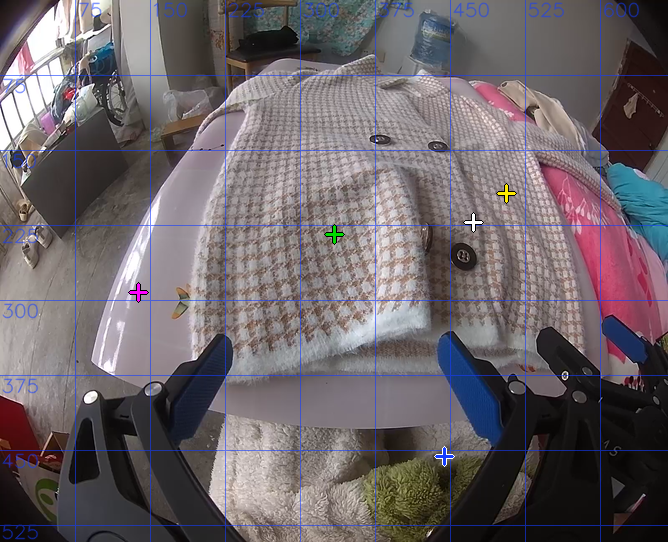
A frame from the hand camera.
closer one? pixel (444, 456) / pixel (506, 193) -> pixel (444, 456)
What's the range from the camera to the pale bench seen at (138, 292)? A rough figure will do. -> around 184 mm
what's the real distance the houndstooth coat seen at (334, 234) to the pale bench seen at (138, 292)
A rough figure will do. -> around 186 mm
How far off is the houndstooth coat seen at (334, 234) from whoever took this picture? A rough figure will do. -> around 173 mm
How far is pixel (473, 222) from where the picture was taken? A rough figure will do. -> around 196 mm
